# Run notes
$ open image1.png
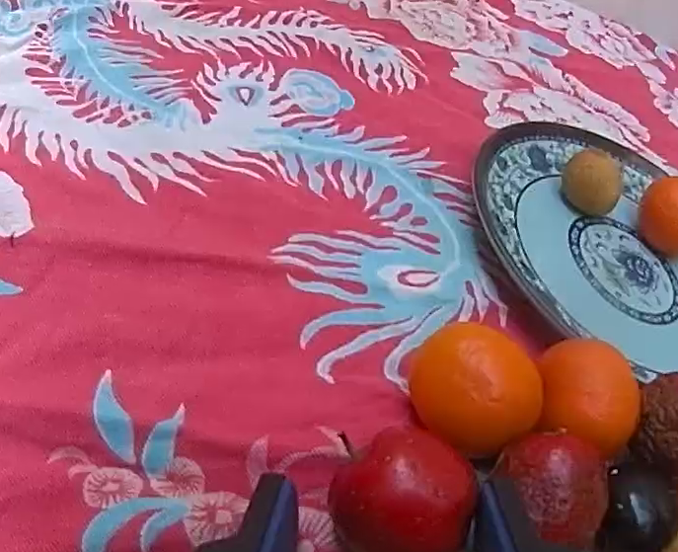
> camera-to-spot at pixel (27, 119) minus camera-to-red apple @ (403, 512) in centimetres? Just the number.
8
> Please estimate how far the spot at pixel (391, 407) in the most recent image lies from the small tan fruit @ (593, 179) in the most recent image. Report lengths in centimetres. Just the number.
13
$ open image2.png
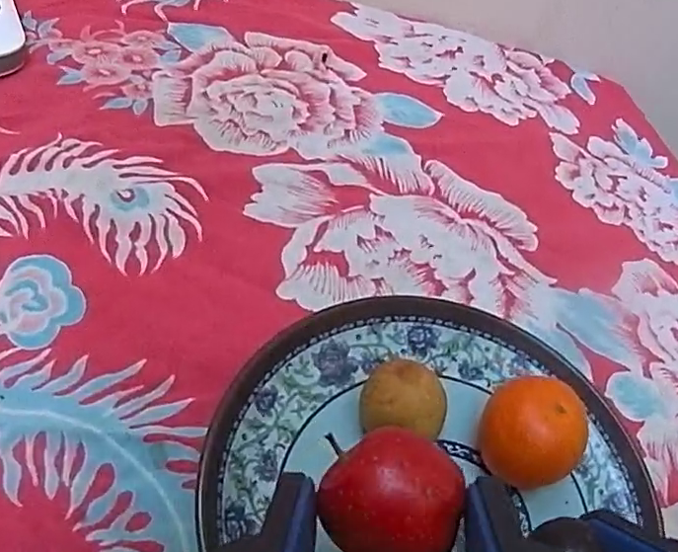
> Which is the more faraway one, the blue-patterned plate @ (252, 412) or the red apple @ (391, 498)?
blue-patterned plate
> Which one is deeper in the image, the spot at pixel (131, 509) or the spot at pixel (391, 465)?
spot at pixel (131, 509)
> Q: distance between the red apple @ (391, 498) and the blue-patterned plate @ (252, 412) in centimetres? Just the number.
6
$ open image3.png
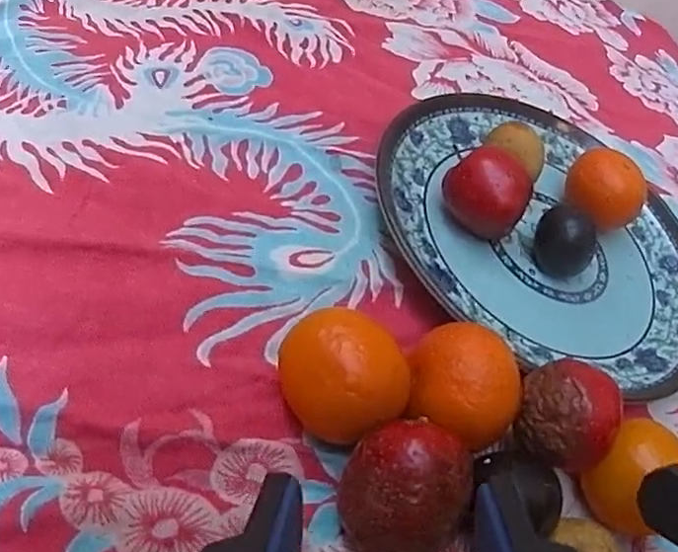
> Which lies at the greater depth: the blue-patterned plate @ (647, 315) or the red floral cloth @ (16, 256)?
blue-patterned plate
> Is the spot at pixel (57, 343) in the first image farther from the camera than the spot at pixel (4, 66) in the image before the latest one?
Nope.
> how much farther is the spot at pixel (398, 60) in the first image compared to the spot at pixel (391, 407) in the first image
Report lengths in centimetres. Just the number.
13
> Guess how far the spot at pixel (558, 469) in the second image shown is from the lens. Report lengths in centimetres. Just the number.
16
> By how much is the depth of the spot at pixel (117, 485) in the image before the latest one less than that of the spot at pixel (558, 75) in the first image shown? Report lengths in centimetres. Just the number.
19
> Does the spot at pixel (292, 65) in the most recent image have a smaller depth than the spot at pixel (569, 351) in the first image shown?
Nope.
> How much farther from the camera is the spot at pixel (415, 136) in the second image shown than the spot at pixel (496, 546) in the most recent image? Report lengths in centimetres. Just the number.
21
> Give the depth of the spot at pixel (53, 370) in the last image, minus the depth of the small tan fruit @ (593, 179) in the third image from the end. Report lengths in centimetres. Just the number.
-8
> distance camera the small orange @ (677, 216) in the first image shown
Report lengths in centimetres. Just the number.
22
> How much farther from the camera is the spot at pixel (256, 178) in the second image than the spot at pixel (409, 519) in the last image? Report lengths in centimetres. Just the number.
12
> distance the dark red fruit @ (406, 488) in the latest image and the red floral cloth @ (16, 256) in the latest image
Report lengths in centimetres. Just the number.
13
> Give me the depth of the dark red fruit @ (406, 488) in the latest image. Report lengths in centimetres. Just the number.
12
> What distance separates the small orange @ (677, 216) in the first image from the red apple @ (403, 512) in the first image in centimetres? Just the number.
18
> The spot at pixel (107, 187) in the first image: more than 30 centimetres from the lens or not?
Nope.
